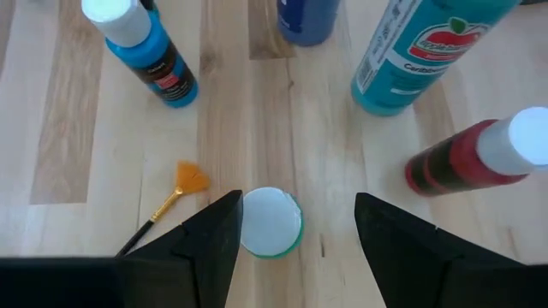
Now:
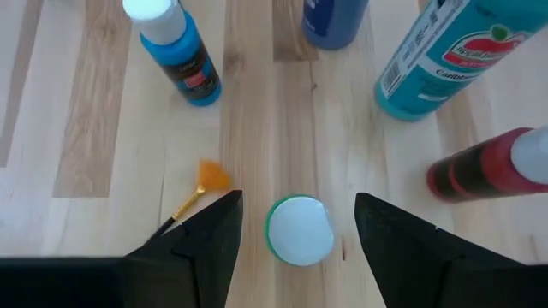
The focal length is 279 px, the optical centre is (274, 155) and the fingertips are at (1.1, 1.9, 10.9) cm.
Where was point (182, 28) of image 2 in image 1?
[147, 29]
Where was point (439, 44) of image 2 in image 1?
[403, 37]
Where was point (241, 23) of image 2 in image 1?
[216, 22]
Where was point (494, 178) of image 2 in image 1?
[463, 172]
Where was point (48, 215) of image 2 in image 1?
[25, 221]
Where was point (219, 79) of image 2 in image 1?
[195, 80]
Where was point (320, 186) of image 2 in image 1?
[299, 184]
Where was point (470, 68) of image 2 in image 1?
[436, 61]
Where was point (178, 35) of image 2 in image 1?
[143, 37]
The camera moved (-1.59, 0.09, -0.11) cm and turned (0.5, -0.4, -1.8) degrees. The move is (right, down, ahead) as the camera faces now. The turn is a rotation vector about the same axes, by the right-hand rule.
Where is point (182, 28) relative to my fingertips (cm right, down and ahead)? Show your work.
Match in image 1: (147, 29)
Lens distortion: small
Without the rotation = (147, 29) rotated by (-0.5, 0.4, 1.8) degrees = (154, 28)
Shift in x = 154 − 182 = -28 px
Pixels from centre = 154 − 274 = -120 px
Depth = (focal length × move right − pixels from centre × move ahead) / shift = (279 × (-1.59) − (-120) × (-0.11)) / (-28) = (-443.61 − 13.2) / (-28) = -456.81 / (-28) = 16.3 cm
Right of the camera = (x − centre x) × depth / focal length = (182 − 274) × 16.3 / 279 = -5.4 cm
Down from the camera = (y − centre y) × depth / focal length = (28 − 155) × 16.3 / 279 = -7.4 cm
Offset = (right, down, depth) − fingertips = (-5.4, -7.4, 16.3) − (1.1, 1.9, 10.9) = (-6.5, -9.3, 5.4) cm
Would the fingertips close on that exact spot? no
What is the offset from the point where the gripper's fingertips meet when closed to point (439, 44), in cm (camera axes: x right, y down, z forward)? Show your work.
Match in image 1: (403, 37)
Lens distortion: small
Without the rotation = (403, 37) rotated by (-0.5, 0.4, 1.8) degrees = (409, 44)
Shift in x = 409 − 439 = -30 px
Pixels from centre = 409 − 274 = 135 px
Depth = (focal length × move right − pixels from centre × move ahead) / shift = (279 × (-1.59) − 135 × (-0.11)) / (-30) = (-443.61 − (-14.85)) / (-30) = -428.76 / (-30) = 14.3 cm
Right of the camera ≈ 8.6 cm
Down from the camera ≈ -5.8 cm
Offset = (right, down, depth) − fingertips = (8.6, -5.8, 14.3) − (1.1, 1.9, 10.9) = (7.5, -7.7, 3.4) cm
Would the fingertips close on that exact spot? no
